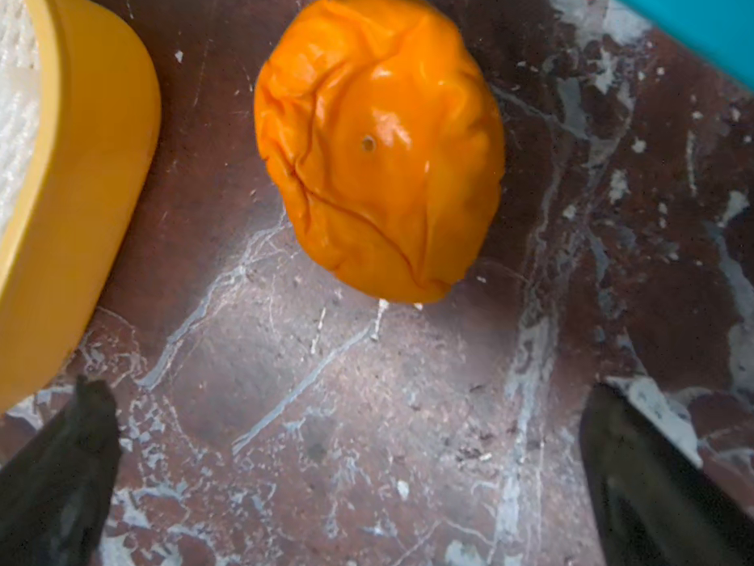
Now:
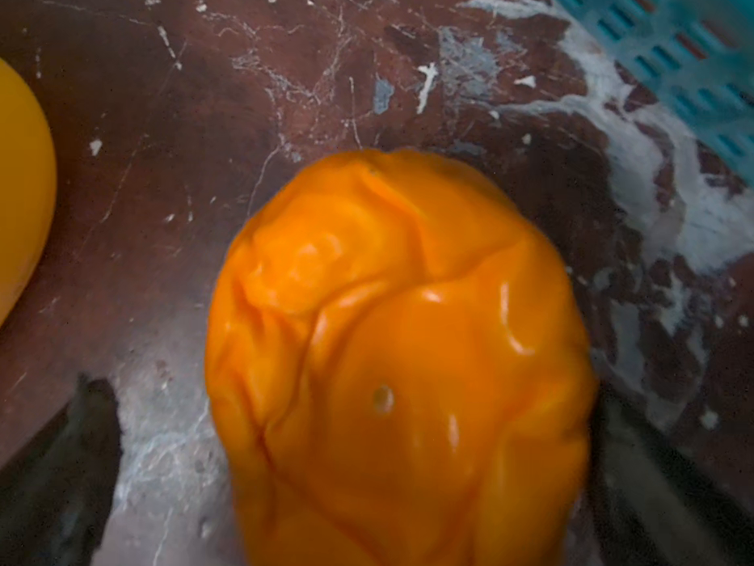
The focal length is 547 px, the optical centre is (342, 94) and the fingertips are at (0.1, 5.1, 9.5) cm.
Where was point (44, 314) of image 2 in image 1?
[170, 172]
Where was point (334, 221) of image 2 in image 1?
[311, 34]
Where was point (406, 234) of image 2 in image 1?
[355, 32]
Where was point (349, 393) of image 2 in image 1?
[345, 143]
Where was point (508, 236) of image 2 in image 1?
[416, 18]
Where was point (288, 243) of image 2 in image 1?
[288, 56]
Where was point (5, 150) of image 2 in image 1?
[121, 60]
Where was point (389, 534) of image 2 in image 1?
[378, 210]
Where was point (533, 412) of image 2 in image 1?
[449, 120]
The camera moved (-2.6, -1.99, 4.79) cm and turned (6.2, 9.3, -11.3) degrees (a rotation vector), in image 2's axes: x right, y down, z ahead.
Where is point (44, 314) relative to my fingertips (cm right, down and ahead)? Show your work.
In image 1: (170, 172)
Lens distortion: small
Corrected for the turn = (170, 172) rotated by (-6.2, -9.3, 11.3) degrees = (43, 193)
Shift in y = 193 − 314 = -121 px
Pixels from centre = 193 − 94 = 99 px
Depth = (focal length × move down − pixels from centre × move ahead) ÷ shift = (547 × (-1.99) − 99 × 4.79) ÷ (-121) = (-1088.53 − 474.21) ÷ (-121) = -1562.74 ÷ (-121) = 12.9 cm
Right of the camera ≈ -7.0 cm
Down from the camera ≈ 4.8 cm
Offset = (right, down, depth) − fingertips = (-7.0, 4.8, 12.9) − (0.1, 5.1, 9.5) = (-7.1, -0.3, 3.4) cm
Is that point where the fingertips would close? no
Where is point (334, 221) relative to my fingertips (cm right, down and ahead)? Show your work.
In image 1: (311, 34)
Lens distortion: small, but non-square pixels can throw off triangulation
Estimated depth ≈ 8.3 cm
Right of the camera = (x − centre x) × depth ÷ focal length = (334 − 342) × 8.3 ÷ 547 = -0.1 cm
Down from the camera = (y − centre y) × depth ÷ focal length = (221 − 94) × 8.3 ÷ 547 = 1.9 cm
Offset = (right, down, depth) − fingertips = (-0.1, 1.9, 8.3) − (0.1, 5.1, 9.5) = (-0.2, -3.2, -1.2) cm
Is that point where the fingertips would close? no
